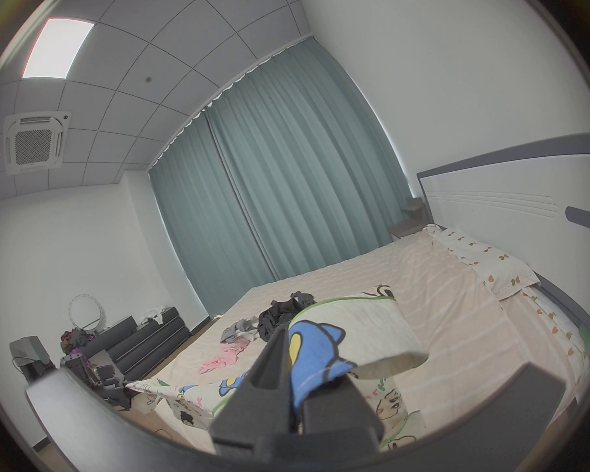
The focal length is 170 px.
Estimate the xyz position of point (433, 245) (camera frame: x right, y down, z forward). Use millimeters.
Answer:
(711, 46, 717)

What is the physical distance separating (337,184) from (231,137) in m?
1.388

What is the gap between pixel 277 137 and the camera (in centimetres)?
166.3

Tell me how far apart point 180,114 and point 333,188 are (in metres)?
2.285

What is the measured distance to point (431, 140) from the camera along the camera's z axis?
0.735 meters

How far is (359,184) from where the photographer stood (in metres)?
1.568

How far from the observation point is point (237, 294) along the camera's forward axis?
88.93 inches

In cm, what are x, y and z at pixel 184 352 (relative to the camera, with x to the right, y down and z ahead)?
(-78.9, 83.9, 91.5)

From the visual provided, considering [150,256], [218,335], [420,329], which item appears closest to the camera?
[420,329]

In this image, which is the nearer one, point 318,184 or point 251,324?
point 251,324

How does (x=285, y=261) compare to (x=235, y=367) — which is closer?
(x=235, y=367)

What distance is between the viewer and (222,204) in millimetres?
2008

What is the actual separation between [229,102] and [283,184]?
4.423 ft

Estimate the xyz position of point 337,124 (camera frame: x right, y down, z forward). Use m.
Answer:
(0.433, -1.114, 1.484)

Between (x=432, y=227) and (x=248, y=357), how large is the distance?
1.529 m

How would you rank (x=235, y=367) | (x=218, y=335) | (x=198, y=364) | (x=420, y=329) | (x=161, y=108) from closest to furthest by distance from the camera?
(x=420, y=329) → (x=235, y=367) → (x=198, y=364) → (x=218, y=335) → (x=161, y=108)

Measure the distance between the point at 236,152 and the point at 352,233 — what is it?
1.612 metres

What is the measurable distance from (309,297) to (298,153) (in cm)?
139.0

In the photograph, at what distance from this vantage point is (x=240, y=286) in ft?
7.251

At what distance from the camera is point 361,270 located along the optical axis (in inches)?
44.05

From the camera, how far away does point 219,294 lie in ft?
7.751

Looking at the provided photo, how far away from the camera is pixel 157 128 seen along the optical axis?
1.674 meters

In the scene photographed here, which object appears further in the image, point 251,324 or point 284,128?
point 284,128
